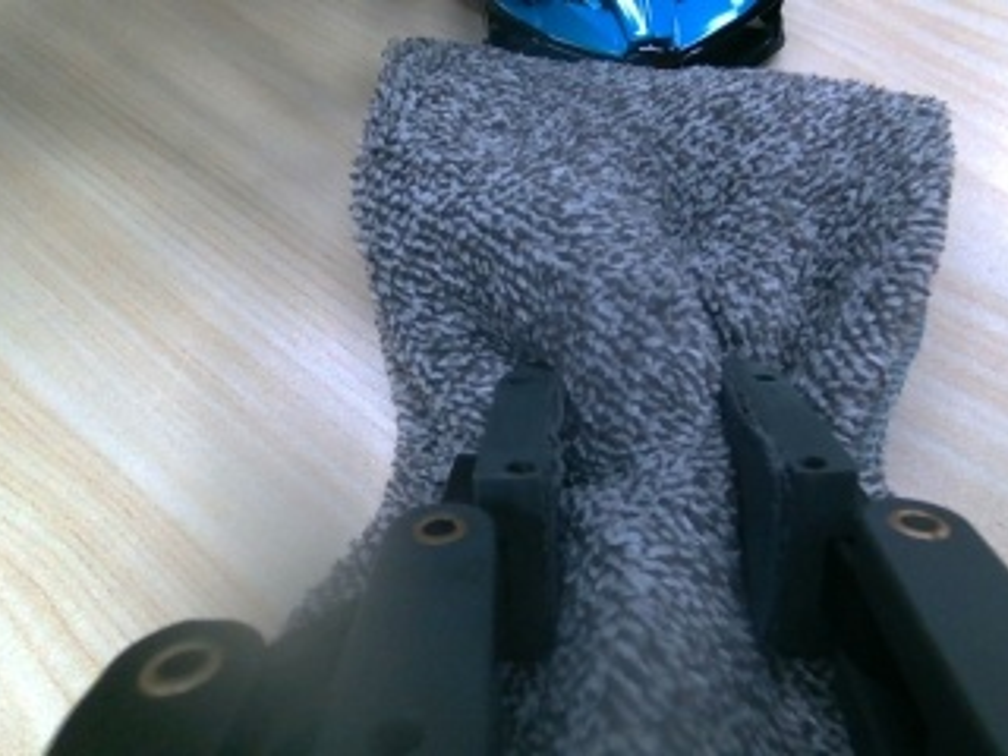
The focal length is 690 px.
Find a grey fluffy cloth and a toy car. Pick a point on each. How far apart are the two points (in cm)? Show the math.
Grey fluffy cloth: at (634, 222), depth ≈ 9.8 cm
Toy car: at (647, 33), depth ≈ 12.7 cm
Offset across the image ≈ 4.2 cm
Depth offset = 12.7 − 9.8 = 2.9 cm
Straight-line distance = √(offset across the image² + depth offset²) = √(4.2² + 2.9²) = 5.1 cm
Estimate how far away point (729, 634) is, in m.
0.076
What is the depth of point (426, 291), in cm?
10.0
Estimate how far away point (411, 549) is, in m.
0.061
